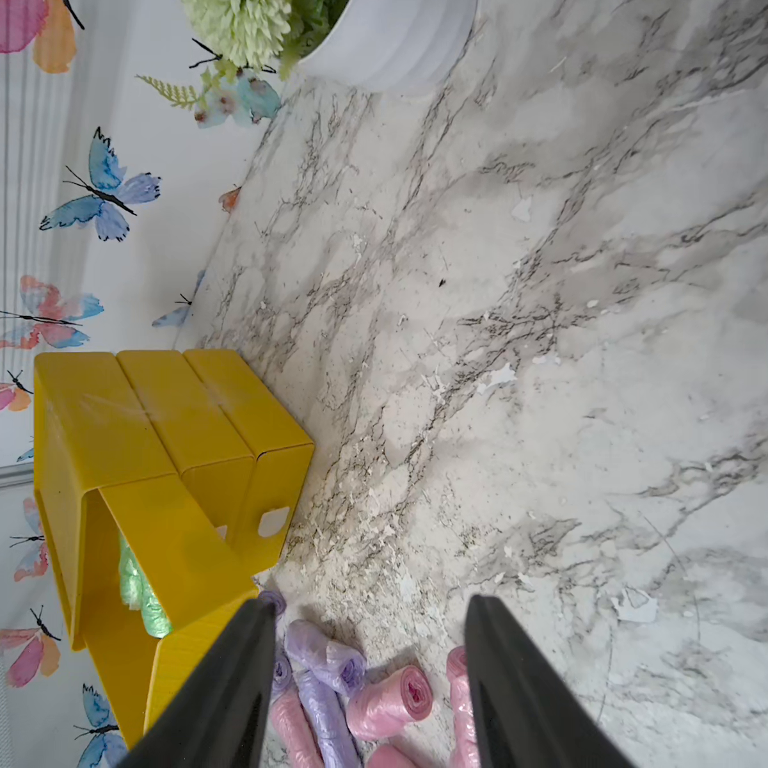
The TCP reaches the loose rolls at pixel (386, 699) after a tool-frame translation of 2.3 cm right, 31.3 cm down and 15.9 cm forward.
